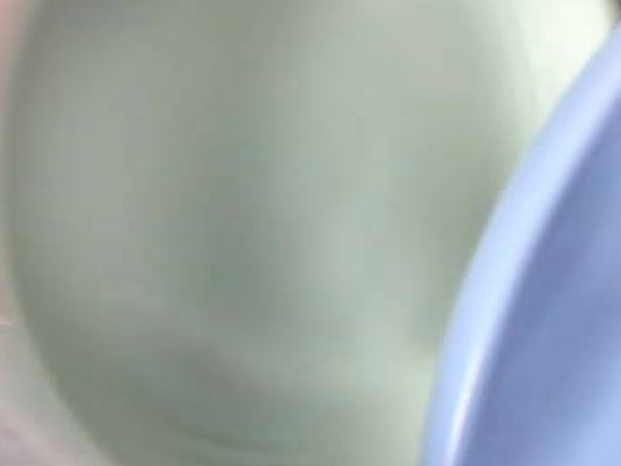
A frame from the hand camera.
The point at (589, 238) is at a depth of 14.3 centimetres.
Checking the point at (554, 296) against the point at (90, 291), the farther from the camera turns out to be the point at (90, 291).
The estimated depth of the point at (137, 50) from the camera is 21.5 centimetres.
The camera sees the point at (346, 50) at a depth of 24.1 centimetres.
